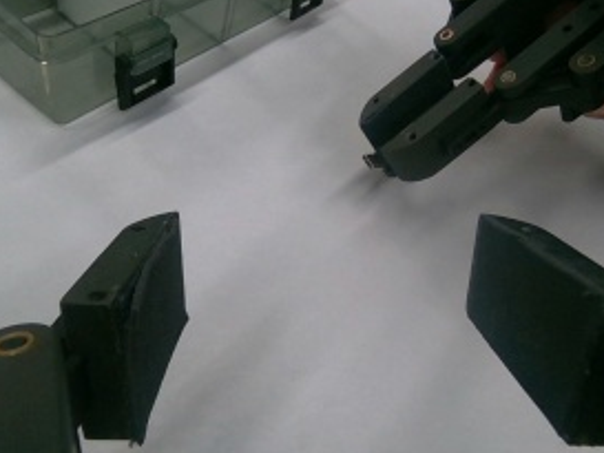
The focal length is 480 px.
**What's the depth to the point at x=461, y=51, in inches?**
I'd estimate 7.8 inches.

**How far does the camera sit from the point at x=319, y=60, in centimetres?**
The depth is 25.7 centimetres.

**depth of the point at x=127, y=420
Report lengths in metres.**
The depth is 0.072 metres.

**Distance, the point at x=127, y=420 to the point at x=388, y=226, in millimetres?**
That's roughly 148 millimetres.

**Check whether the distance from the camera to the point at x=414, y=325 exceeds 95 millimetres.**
Yes.

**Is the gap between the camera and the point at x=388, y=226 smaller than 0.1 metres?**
No.

